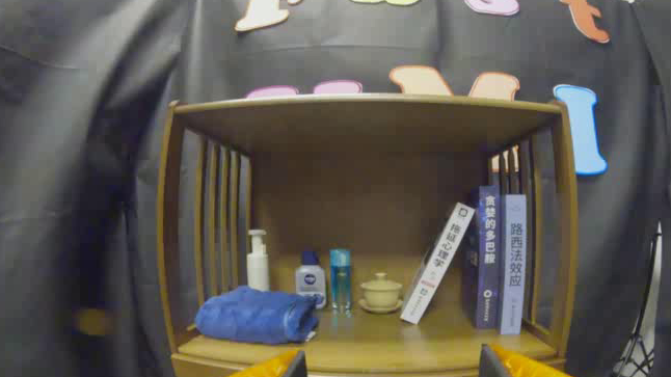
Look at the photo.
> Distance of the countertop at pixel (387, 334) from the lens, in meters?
Roughly 0.489 m from the viewpoint.
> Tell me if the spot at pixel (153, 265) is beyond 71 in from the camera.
no
